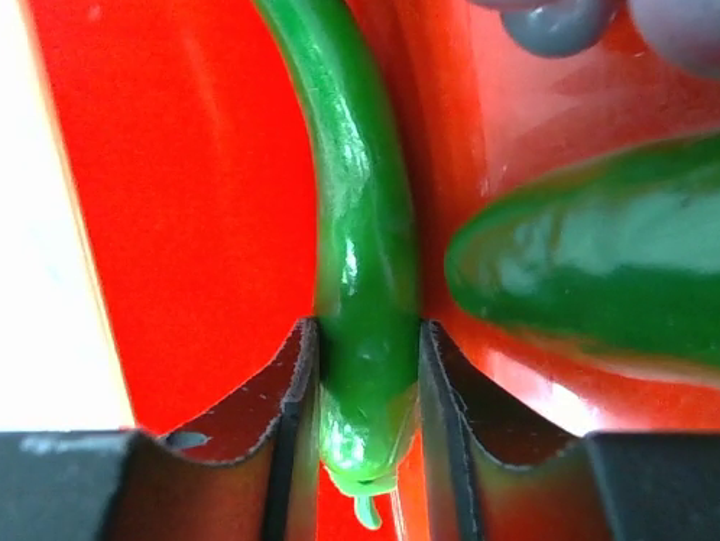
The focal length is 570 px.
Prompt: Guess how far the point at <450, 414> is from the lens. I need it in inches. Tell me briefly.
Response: The depth of the point at <450, 414> is 3.4in.

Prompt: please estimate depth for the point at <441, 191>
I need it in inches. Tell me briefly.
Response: The point at <441, 191> sits 5.4in from the camera.

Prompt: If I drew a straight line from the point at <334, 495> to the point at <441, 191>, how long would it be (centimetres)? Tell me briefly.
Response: A straight line from the point at <334, 495> to the point at <441, 191> would be 9.4cm long.

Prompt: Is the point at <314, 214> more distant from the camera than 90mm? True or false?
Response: True

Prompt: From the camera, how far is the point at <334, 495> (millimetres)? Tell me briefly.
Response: In this image, the depth of the point at <334, 495> is roughly 166mm.

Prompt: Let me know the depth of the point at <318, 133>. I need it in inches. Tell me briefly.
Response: The distance between the lens and the point at <318, 133> is 5.1in.

